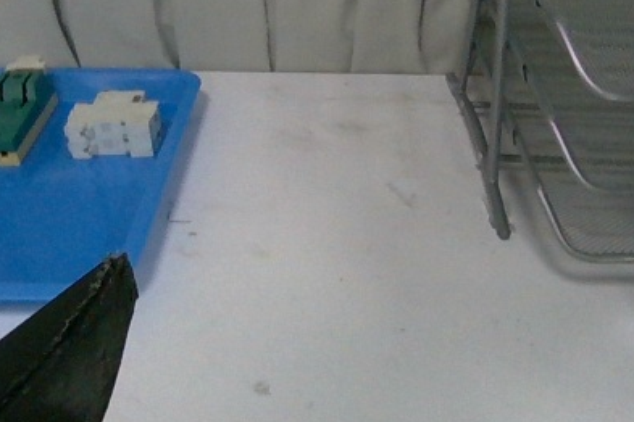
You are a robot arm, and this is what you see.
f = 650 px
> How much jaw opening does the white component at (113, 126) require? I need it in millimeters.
approximately 82mm
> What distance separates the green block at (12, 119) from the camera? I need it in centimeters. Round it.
approximately 59cm
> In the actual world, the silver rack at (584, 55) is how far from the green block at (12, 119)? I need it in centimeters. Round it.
approximately 49cm
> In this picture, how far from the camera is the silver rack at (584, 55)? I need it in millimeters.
approximately 376mm
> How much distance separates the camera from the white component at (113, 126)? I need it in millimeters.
approximately 567mm
